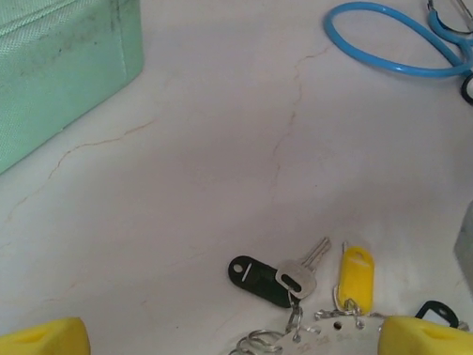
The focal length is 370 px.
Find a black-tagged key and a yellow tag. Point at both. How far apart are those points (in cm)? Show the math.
Black-tagged key: pixel (257, 278), depth ≈ 22.9 cm
Yellow tag: pixel (358, 274), depth ≈ 23.7 cm
Offset in the image plane ≈ 6.6 cm
Depth offset = 23.7 - 22.9 = 0.8 cm
Straight-line distance = √(offset in the image plane² + depth offset²) = √(6.6² + 0.8²) = 6.6 cm
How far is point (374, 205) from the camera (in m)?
0.279
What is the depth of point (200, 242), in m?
0.242
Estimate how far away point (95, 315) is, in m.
0.207
